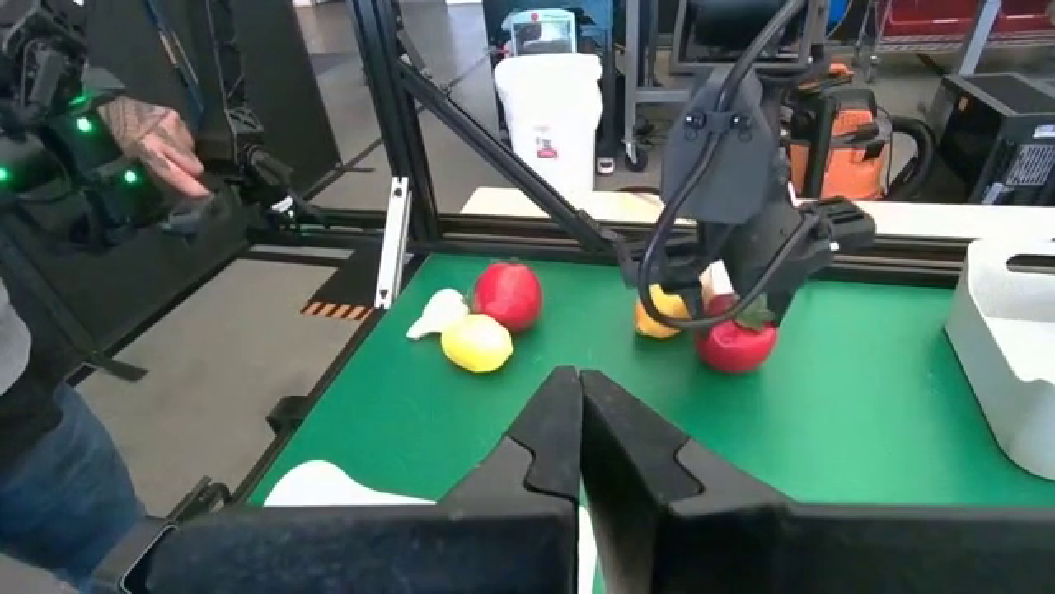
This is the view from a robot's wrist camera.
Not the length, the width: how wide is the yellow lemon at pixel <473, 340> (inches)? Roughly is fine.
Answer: 2in
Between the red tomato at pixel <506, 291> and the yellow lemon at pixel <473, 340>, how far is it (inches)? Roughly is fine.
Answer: 2in
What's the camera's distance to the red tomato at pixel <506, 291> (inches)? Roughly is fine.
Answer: 20in
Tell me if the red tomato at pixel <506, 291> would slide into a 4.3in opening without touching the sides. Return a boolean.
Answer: true
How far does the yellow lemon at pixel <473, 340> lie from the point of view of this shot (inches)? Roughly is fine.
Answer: 19in
